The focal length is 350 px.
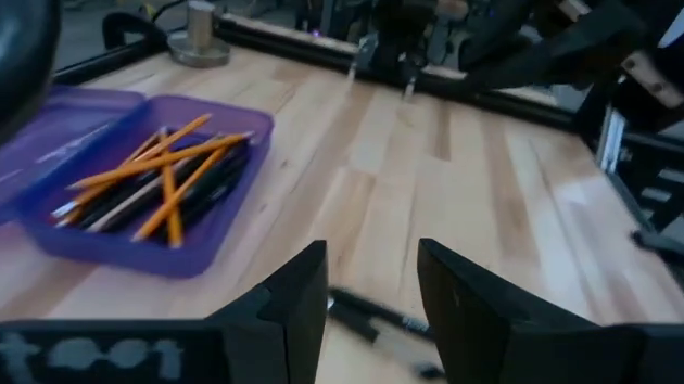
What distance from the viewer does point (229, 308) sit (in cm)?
6.5

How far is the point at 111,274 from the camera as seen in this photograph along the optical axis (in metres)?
0.249

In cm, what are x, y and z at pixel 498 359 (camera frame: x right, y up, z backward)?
(2.9, -3.1, -6.3)

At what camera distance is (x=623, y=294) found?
326 mm

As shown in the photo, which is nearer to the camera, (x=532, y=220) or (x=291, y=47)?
(x=532, y=220)

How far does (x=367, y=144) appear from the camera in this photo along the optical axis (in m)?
0.460

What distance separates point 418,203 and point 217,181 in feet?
0.679

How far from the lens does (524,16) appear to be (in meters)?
0.208

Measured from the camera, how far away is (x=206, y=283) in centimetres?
25.9

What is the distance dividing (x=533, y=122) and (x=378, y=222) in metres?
0.438

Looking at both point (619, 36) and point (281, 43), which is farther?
point (281, 43)

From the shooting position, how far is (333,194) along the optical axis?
368mm

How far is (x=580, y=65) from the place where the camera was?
0.696ft

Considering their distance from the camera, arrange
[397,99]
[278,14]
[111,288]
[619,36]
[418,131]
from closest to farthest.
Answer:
[619,36] → [111,288] → [418,131] → [397,99] → [278,14]

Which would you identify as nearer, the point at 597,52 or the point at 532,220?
the point at 597,52

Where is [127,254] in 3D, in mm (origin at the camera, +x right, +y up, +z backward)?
(-144, -42, -235)

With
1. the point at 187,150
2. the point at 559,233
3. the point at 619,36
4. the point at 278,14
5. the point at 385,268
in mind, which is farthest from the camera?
the point at 278,14

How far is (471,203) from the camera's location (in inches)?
15.70

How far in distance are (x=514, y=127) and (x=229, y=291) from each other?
530 mm

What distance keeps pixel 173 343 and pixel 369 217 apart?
12.51 inches

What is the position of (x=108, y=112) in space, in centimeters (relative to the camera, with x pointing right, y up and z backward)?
(-26.9, 9.2, -40.3)

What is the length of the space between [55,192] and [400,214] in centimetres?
29.7

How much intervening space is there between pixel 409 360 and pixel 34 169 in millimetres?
359
